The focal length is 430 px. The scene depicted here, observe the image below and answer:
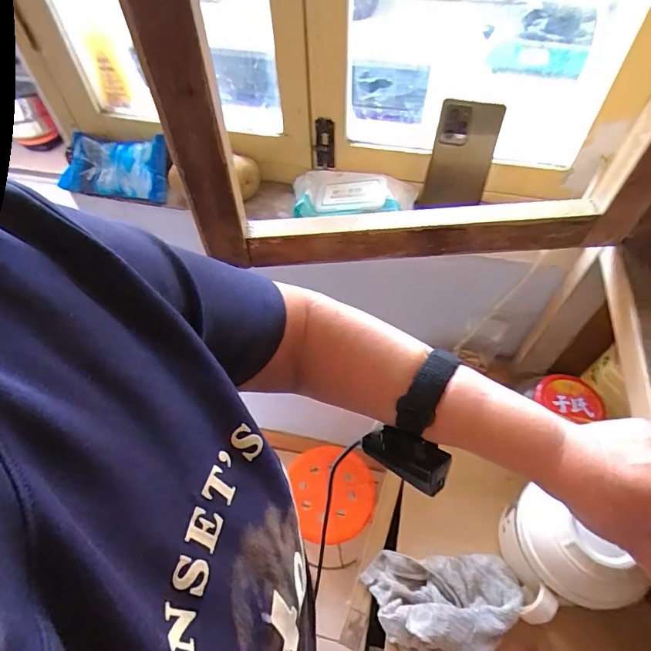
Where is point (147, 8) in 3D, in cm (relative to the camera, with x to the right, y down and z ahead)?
(-10.3, -18.3, 25.0)

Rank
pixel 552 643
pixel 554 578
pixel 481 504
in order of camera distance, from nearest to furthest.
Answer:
1. pixel 554 578
2. pixel 552 643
3. pixel 481 504

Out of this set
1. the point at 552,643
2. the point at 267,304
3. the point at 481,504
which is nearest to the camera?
the point at 267,304

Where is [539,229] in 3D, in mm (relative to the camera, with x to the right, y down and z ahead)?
(207, -93, 418)

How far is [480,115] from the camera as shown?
0.544 metres

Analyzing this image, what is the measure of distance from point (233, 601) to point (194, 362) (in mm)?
122

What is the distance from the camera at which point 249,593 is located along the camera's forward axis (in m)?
0.222

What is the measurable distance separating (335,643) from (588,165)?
1148mm

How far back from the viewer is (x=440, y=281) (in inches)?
24.30

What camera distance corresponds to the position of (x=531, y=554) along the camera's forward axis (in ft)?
1.609

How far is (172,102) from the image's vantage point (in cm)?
29.6

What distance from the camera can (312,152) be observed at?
1.990 feet

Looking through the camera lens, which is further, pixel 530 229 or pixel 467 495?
pixel 467 495

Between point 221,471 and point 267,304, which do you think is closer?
point 221,471

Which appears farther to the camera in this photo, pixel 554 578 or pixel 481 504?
pixel 481 504

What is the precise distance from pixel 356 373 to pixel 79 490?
0.201m

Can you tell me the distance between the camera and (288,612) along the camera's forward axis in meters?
0.241

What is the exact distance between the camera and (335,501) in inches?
42.26

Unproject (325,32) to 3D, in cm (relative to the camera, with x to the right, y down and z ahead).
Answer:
(0.0, -32.0, 47.2)

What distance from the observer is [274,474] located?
0.857 ft

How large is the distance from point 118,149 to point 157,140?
0.057 meters

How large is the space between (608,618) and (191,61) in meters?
0.685

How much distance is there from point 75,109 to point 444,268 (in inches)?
23.25
